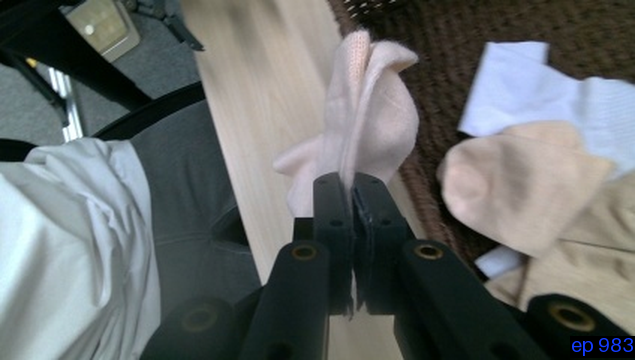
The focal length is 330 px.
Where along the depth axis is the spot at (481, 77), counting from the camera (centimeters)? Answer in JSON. {"estimate_cm": 27.6}
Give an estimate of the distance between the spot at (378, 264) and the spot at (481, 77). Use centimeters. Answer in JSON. {"estimate_cm": 25.7}
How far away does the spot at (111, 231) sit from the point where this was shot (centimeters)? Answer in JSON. {"estimate_cm": 37.4}
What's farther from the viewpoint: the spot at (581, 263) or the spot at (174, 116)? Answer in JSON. {"estimate": "spot at (174, 116)"}
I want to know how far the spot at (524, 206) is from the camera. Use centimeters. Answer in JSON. {"estimate_cm": 22.9}
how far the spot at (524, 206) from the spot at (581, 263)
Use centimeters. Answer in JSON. {"estimate_cm": 6.2}
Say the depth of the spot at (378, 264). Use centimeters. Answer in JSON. {"estimate_cm": 7.9}
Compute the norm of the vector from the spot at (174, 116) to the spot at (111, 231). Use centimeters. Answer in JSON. {"estimate_cm": 18.8}
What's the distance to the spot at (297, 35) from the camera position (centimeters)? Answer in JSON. {"estimate_cm": 34.5}
